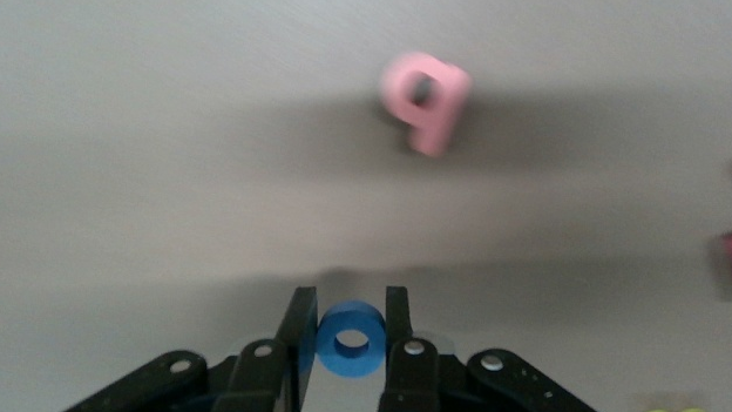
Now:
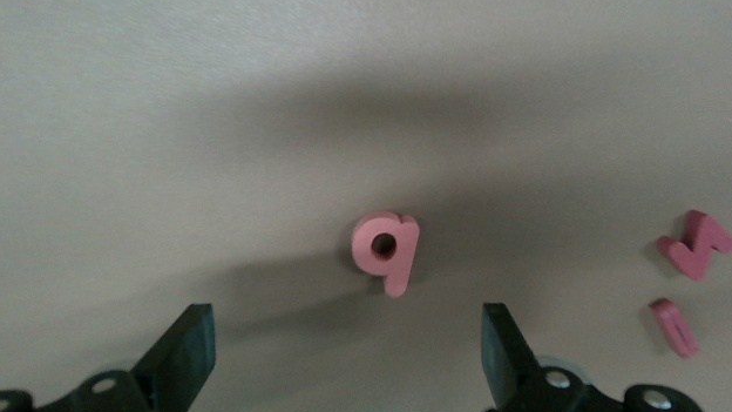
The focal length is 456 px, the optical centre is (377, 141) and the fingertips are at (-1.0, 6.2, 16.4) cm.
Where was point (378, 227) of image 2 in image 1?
[418, 65]
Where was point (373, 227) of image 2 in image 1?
[413, 65]
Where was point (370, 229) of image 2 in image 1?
[408, 66]
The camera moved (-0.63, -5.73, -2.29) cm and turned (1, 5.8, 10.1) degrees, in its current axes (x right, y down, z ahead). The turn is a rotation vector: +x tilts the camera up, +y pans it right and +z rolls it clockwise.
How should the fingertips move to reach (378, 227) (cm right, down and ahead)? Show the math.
Match in image 1: (418, 65)
Lens distortion: small
Without the rotation = (418, 65) rotated by (-1, -5.8, -10.1) degrees = (359, 71)
Parallax in y = 71 - 227 = -156 px
Pixels from centre = 71 - 141 = -70 px
Depth = (focal length · move down - pixels from centre · move ahead) / parallax = (456 · (-5.73) - (-70) · (-2.29)) / (-156) = (-2612.88 - 160.3) / (-156) = -2773.18 / (-156) = 17.8 cm
Right of the camera = (x - centre x) · depth / focal length = (378 - 377) · 17.8 / 456 = 0.0 cm
Down from the camera = (y - centre y) · depth / focal length = (227 - 141) · 17.8 / 456 = 3.4 cm
From the fingertips = (right, down, depth) - fingertips = (0.0, 3.4, 17.8) - (-1.0, 6.2, 16.4) = (1.0, -2.8, 1.4) cm
Would closing now pinch that exact spot? no
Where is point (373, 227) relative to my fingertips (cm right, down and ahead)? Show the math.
Match in image 1: (413, 65)
Lens distortion: small
Without the rotation = (413, 65) rotated by (-1, -5.8, -10.1) degrees = (354, 72)
Parallax in y = 72 - 227 = -155 px
Pixels from centre = 72 - 141 = -69 px
Depth = (focal length · move down - pixels from centre · move ahead) / parallax = (456 · (-5.73) - (-69) · (-2.29)) / (-155) = (-2612.88 - 158.01) / (-155) = -2770.89 / (-155) = 17.9 cm
Right of the camera = (x - centre x) · depth / focal length = (373 - 377) · 17.9 / 456 = -0.2 cm
Down from the camera = (y - centre y) · depth / focal length = (227 - 141) · 17.9 / 456 = 3.4 cm
From the fingertips = (right, down, depth) - fingertips = (-0.2, 3.4, 17.9) - (-1.0, 6.2, 16.4) = (0.8, -2.8, 1.5) cm
Would closing now pinch that exact spot? no
